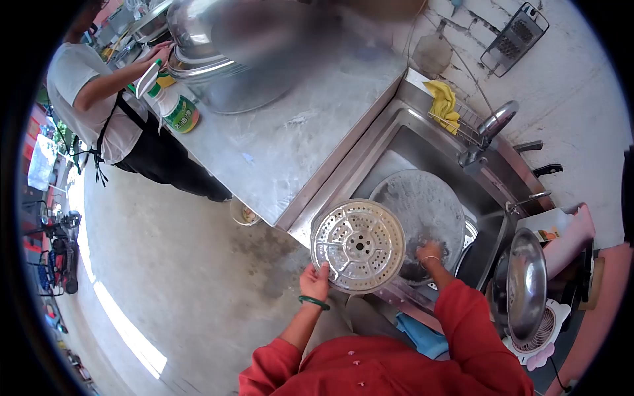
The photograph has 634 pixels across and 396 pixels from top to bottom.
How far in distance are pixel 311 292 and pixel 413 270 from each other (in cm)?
34.3

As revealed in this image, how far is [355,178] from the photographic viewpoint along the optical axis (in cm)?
53.8

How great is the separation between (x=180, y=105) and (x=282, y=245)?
1.055m

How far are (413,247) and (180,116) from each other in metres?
0.726

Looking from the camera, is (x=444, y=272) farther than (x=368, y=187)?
No

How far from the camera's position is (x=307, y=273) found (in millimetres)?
443

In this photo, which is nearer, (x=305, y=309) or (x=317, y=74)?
(x=305, y=309)

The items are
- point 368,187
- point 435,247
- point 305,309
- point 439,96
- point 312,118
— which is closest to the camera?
point 305,309

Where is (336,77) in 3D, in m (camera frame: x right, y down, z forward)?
(0.016, -0.299, 0.444)

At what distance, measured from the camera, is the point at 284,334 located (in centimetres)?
33.5

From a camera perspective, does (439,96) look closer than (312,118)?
No

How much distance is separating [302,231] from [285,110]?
29.0 cm

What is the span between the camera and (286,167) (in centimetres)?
38.0

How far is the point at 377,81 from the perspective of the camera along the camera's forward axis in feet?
1.472

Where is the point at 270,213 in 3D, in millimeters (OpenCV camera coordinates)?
(-108, 29, 357)

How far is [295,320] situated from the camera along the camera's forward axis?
13.77 inches

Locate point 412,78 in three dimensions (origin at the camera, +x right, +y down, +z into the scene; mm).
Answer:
(254, -369, 511)

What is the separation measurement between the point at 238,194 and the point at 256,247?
98.5 centimetres

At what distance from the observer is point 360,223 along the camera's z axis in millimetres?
495

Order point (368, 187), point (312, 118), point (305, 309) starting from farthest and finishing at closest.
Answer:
1. point (368, 187)
2. point (312, 118)
3. point (305, 309)

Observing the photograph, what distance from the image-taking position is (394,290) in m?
0.456

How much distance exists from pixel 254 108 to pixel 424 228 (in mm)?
589

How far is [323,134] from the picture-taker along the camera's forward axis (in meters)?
0.402
